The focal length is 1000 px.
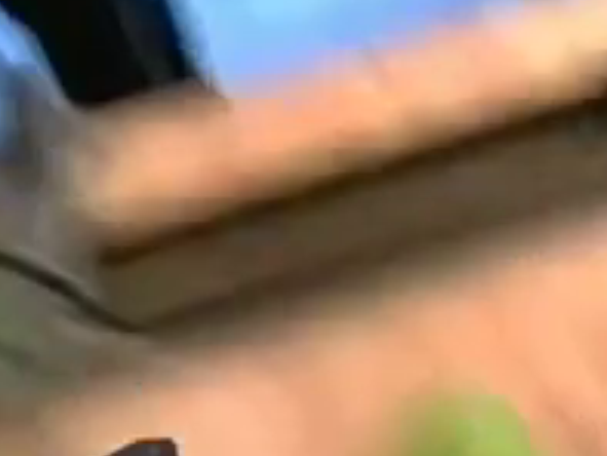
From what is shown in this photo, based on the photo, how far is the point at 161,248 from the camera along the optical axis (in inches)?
18.00

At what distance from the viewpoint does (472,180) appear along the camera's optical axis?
444mm

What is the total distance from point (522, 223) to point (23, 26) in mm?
403

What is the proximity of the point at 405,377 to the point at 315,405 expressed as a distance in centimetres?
3.5

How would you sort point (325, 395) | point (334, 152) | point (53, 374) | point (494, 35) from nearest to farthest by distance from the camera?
point (325, 395), point (53, 374), point (334, 152), point (494, 35)

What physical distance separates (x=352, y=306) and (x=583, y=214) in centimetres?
10.6

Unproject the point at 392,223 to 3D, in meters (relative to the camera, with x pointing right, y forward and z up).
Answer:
(0.040, 0.437, 0.002)

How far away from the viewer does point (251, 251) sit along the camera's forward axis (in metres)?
0.444

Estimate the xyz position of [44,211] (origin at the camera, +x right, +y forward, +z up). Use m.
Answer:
(-0.113, 0.467, 0.006)

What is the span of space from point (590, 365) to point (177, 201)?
0.694 feet

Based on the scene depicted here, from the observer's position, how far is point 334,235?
43.9 cm

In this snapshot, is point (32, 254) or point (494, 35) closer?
point (32, 254)

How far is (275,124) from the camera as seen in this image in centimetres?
52.1

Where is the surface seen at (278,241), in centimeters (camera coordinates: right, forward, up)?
(-0.9, 44.6, -0.7)

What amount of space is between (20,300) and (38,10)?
30.8 centimetres

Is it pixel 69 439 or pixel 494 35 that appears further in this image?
pixel 494 35

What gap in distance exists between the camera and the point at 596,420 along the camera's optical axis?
1.098 feet

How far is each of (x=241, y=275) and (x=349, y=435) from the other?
102 mm

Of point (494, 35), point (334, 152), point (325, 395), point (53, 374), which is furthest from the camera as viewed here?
point (494, 35)

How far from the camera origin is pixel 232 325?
1.380ft

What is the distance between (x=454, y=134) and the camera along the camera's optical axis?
18.44 inches

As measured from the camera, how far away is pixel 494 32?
0.542 m
